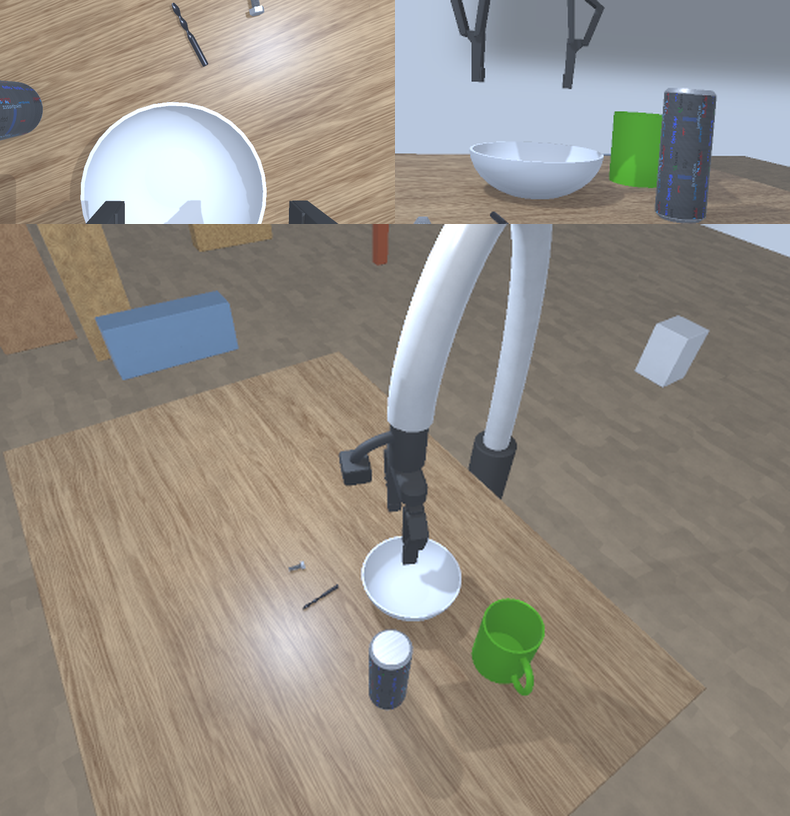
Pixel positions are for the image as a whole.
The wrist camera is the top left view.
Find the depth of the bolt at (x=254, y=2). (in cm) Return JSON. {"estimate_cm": 25.3}
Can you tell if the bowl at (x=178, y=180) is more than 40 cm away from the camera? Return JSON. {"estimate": false}
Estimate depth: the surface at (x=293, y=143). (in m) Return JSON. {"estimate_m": 0.274}
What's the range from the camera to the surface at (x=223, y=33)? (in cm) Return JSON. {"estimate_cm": 26.3}
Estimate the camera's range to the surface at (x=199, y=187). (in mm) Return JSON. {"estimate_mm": 267}
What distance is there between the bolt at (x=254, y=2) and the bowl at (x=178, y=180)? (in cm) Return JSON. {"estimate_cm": 18.9}
